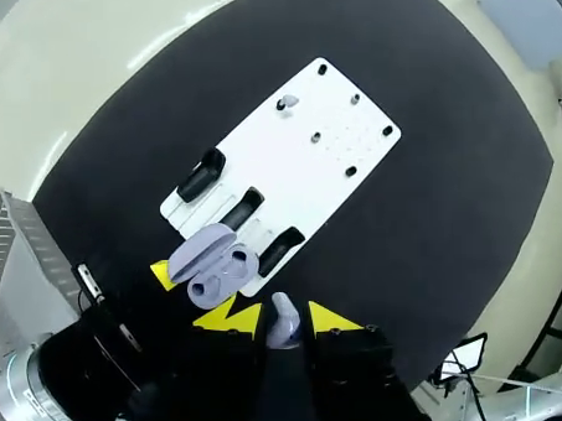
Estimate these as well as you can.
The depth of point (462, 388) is 0.370 metres.
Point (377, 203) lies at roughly 0.323 metres from the camera.
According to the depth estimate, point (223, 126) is 0.314 metres from the camera.
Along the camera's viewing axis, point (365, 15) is 0.337 metres out.
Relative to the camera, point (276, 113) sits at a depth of 0.313 metres.
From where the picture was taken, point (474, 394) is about 0.338 metres away.
